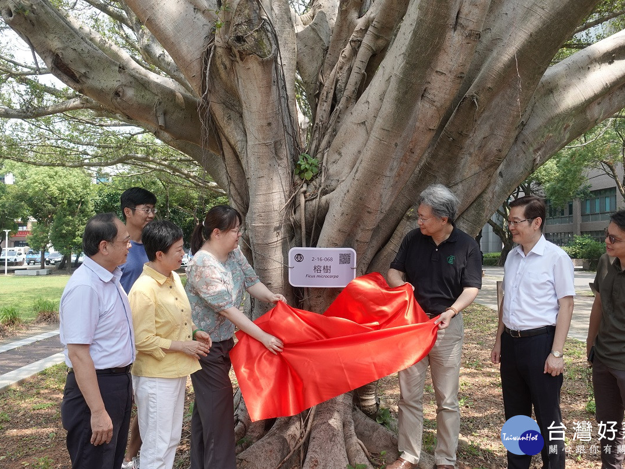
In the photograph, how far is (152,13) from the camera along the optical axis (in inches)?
151

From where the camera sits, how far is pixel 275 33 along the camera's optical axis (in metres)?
3.52

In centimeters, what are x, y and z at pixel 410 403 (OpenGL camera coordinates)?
(64, -111, -329)

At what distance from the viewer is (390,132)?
3169 millimetres

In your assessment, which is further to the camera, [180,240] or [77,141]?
[77,141]

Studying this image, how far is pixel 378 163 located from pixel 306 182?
0.85m

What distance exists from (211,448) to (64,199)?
31889mm

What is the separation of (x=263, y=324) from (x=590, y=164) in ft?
82.8

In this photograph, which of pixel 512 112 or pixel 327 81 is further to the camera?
pixel 327 81

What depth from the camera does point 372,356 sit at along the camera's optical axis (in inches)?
120

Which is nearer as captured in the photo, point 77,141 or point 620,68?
point 620,68

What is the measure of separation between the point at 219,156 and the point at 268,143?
123cm

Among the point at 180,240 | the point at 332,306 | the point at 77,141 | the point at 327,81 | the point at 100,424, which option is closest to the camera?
the point at 100,424

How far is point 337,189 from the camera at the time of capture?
11.9ft

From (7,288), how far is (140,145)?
33.4 feet

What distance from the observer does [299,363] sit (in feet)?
10.1

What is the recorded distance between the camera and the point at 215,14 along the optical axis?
12.0 feet

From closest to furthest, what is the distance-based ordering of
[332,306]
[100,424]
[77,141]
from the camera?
[100,424] < [332,306] < [77,141]

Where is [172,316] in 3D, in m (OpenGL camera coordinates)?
(-0.79, -0.47, -2.88)

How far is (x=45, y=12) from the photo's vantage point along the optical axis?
4.01m

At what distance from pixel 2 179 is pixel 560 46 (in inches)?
1733

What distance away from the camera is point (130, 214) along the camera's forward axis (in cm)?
377

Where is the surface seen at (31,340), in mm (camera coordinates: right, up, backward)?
(-4984, -1886, -9063)
